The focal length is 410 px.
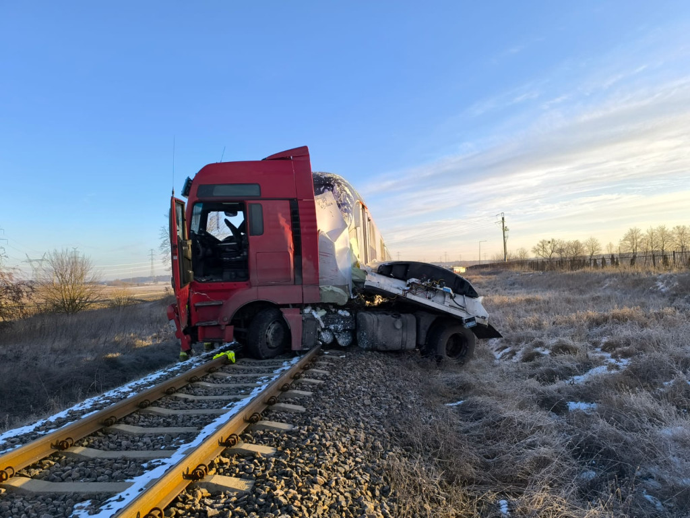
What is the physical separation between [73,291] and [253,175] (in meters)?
17.6

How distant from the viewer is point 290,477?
2.97 metres

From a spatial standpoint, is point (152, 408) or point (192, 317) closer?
point (152, 408)

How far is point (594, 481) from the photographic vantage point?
11.6 feet

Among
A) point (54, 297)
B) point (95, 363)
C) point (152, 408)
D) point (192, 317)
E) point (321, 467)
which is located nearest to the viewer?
point (321, 467)

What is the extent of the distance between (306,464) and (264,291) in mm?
4785

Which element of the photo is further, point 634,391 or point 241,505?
point 634,391

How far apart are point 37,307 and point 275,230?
49.5 ft

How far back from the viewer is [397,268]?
28.4 ft

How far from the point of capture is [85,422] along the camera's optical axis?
4023 mm

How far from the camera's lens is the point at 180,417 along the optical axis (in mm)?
4555

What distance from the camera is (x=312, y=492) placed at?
279cm

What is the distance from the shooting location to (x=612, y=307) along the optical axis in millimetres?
13352

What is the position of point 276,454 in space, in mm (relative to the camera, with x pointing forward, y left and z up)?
(3391, 560, -1599)

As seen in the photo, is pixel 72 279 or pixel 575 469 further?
pixel 72 279

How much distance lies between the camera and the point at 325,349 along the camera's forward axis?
8234 mm

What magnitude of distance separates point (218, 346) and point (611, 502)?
26.8 feet

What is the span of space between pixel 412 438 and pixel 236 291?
4.77 m

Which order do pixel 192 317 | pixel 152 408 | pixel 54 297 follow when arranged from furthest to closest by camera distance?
1. pixel 54 297
2. pixel 192 317
3. pixel 152 408

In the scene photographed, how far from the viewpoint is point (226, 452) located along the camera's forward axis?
3.45 metres

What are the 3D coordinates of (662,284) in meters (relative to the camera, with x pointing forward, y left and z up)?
(18.66, -14.32, -1.17)

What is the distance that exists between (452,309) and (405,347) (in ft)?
3.90

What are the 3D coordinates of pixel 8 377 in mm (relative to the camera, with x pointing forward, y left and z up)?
(8805, 7162, -2516)
